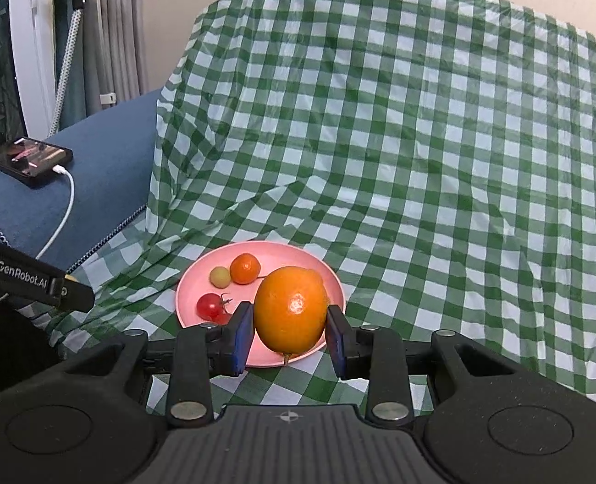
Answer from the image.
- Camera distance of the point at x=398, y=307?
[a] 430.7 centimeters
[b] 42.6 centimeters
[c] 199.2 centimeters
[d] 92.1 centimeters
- b
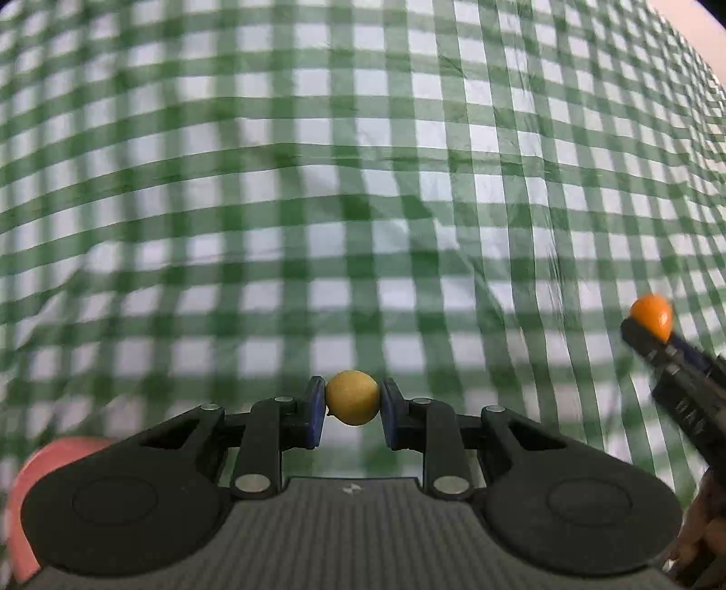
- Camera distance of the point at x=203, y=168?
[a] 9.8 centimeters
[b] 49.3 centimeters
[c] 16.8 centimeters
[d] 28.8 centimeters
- d
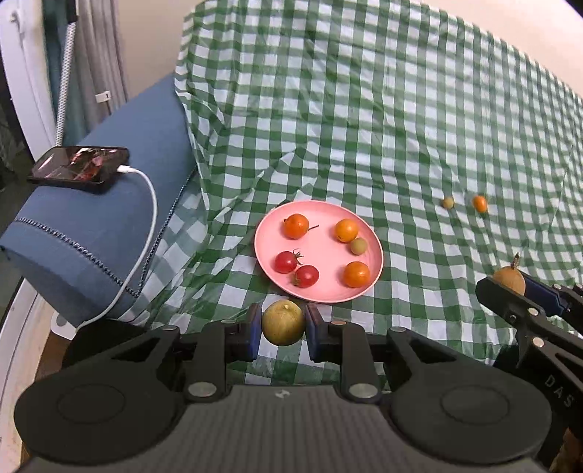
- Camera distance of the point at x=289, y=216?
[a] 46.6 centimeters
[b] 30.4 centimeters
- a
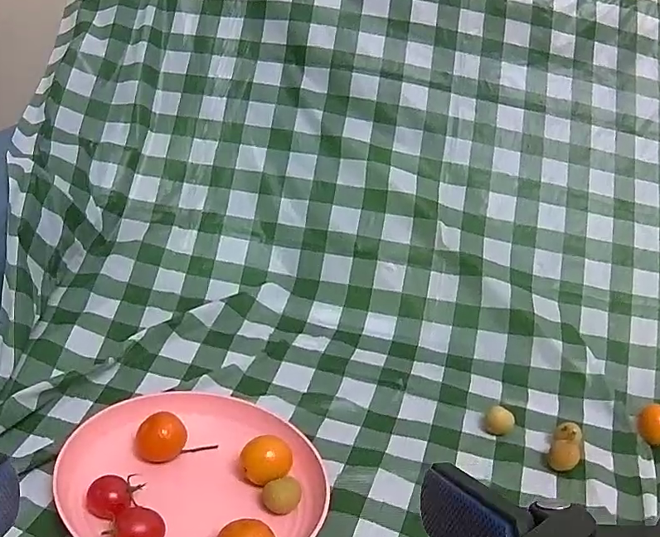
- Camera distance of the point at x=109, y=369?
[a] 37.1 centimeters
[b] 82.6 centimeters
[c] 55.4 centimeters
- c
